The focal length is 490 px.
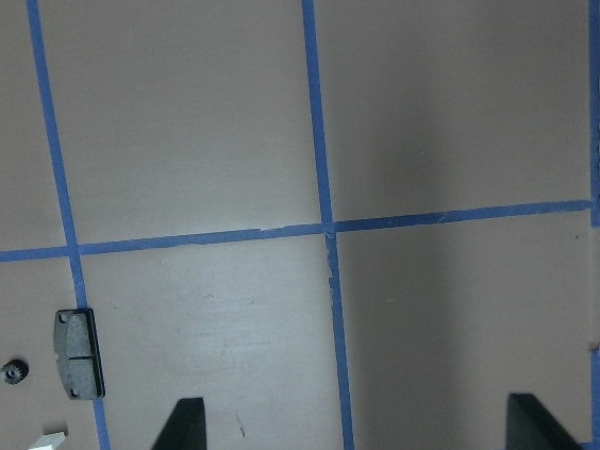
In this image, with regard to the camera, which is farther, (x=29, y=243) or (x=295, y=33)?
(x=29, y=243)

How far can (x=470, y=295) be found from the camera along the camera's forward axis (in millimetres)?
455

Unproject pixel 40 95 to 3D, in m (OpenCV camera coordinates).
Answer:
(-0.231, -0.116, 0.448)

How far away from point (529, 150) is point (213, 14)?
302 mm

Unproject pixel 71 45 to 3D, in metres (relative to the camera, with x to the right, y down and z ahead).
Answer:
(-0.200, -0.158, 0.440)

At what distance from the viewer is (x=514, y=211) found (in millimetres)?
442

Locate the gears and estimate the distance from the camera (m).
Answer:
(14, 371), 0.484 m

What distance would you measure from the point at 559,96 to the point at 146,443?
507 millimetres

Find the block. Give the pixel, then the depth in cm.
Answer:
[81,352], 46.9 cm

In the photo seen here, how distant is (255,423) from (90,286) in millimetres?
206

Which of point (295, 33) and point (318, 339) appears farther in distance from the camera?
point (318, 339)

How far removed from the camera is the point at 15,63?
1.457ft

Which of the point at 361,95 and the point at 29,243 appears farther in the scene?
the point at 29,243

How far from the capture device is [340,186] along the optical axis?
0.447 meters

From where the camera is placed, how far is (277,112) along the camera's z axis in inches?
17.31

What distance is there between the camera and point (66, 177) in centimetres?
45.7

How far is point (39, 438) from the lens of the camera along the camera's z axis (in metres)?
0.495

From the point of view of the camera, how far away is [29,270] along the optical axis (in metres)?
0.472

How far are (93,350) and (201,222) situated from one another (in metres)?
0.160
